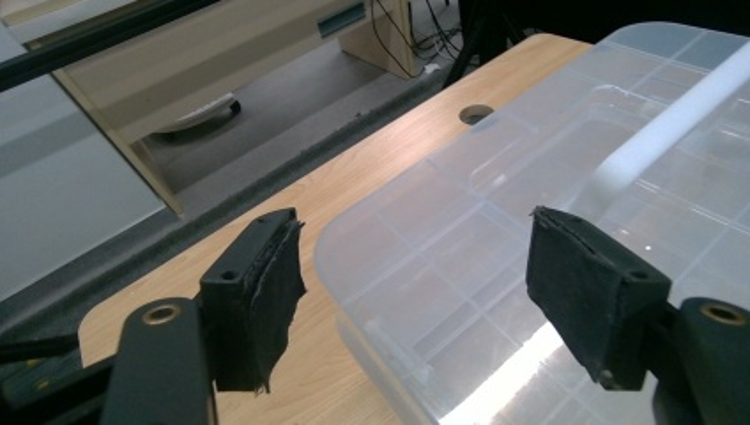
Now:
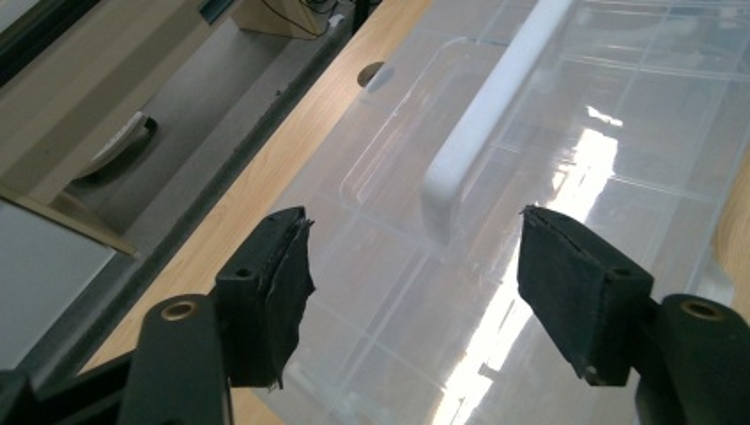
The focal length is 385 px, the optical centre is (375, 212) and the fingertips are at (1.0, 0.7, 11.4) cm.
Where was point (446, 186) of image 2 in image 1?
[620, 179]
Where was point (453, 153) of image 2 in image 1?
[632, 154]
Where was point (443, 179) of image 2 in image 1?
[618, 173]
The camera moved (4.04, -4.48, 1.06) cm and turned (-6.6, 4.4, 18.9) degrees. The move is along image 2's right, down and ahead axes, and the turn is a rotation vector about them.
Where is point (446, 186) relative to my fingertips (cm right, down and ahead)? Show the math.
In image 1: (620, 179)
Lens distortion: small
Corrected for the turn = (620, 179) rotated by (6.6, -4.4, -18.9) degrees = (557, 65)
Disparity in y = 65 - 186 = -121 px
Pixels from centre = 65 - 212 = -147 px
Depth = (focal length * move down - pixels from centre * move ahead) / disparity = (385 * (-4.48) - (-147) * 1.06) / (-121) = (-1724.8 - (-155.82)) / (-121) = -1568.98 / (-121) = 13.0 cm
Right of the camera = (x - centre x) * depth / focal length = (446 - 375) * 13.0 / 385 = 2.4 cm
Down from the camera = (y - centre y) * depth / focal length = (186 - 212) * 13.0 / 385 = -0.9 cm
Offset = (right, down, depth) - fingertips = (2.4, -0.9, 13.0) - (1.0, 0.7, 11.4) = (1.4, -1.6, 1.6) cm
Between the fingers? no
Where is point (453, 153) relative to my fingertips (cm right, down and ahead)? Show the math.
In image 1: (632, 154)
Lens distortion: small
Corrected for the turn = (632, 154) rotated by (6.6, -4.4, -18.9) degrees = (561, 36)
Disparity in y = 36 - 153 = -117 px
Pixels from centre = 36 - 212 = -176 px
Depth = (focal length * move down - pixels from centre * move ahead) / disparity = (385 * (-4.48) - (-176) * 1.06) / (-117) = (-1724.8 - (-186.56)) / (-117) = -1538.24 / (-117) = 13.1 cm
Right of the camera = (x - centre x) * depth / focal length = (453 - 375) * 13.1 / 385 = 2.7 cm
Down from the camera = (y - centre y) * depth / focal length = (153 - 212) * 13.1 / 385 = -2.0 cm
Offset = (right, down, depth) - fingertips = (2.7, -2.0, 13.1) - (1.0, 0.7, 11.4) = (1.7, -2.7, 1.7) cm
Between the fingers? no
